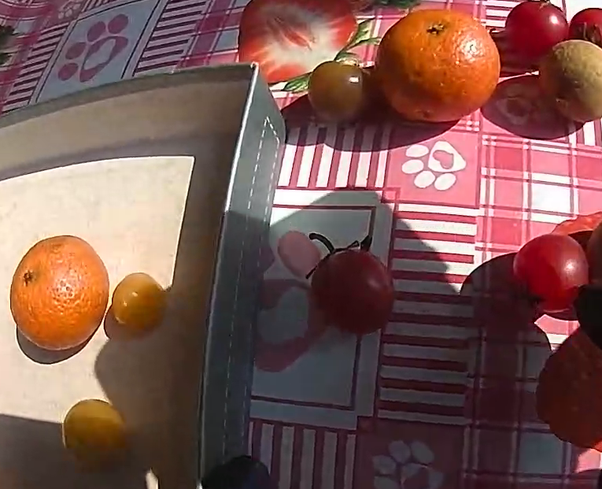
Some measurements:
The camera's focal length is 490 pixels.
Tell me the distance from the viewpoint to the surface at (x=313, y=87).
15.6 cm
What's the distance from my viewpoint to the tray near (x=239, y=235)?
13.3 cm
Is it the surface at (x=281, y=74) or the surface at (x=527, y=137) that's closer to the camera?
The surface at (x=527, y=137)
Distance from camera: which is greater, the surface at (x=505, y=292) or the surface at (x=291, y=248)?
The surface at (x=291, y=248)
camera to the surface at (x=431, y=120) distance pls
14.9 cm
